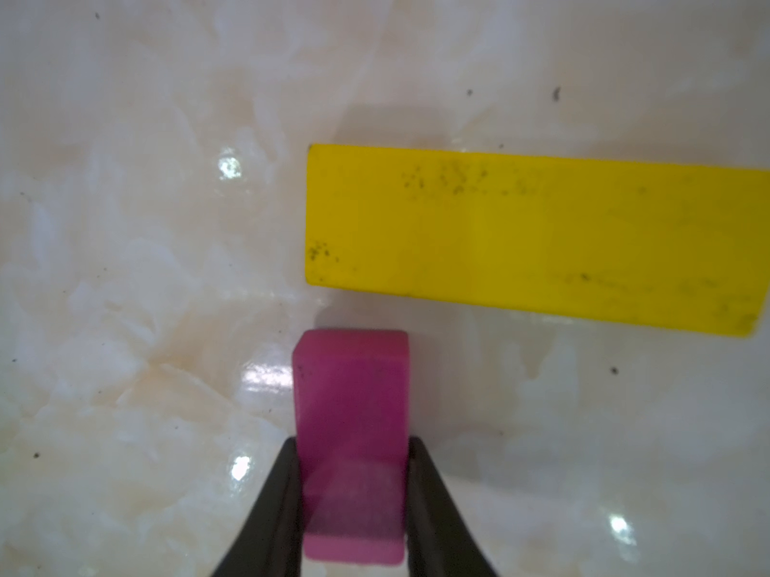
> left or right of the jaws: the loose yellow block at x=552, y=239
right
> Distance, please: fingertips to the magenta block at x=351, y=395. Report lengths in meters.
about 0.030 meters
